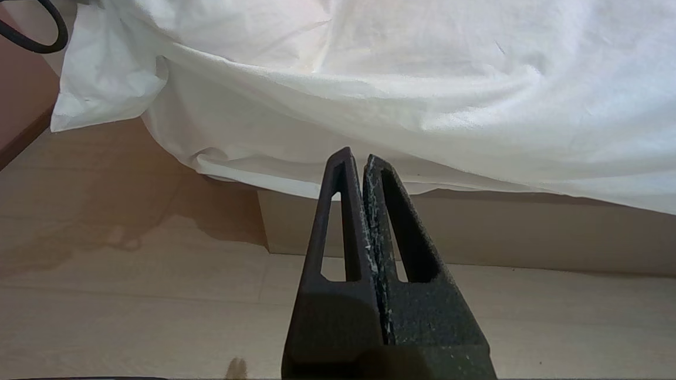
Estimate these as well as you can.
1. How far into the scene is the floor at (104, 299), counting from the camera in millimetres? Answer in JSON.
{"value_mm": 831}
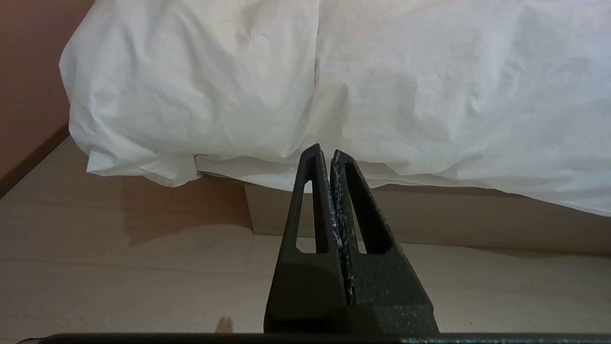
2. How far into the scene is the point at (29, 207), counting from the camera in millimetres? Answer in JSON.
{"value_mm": 995}
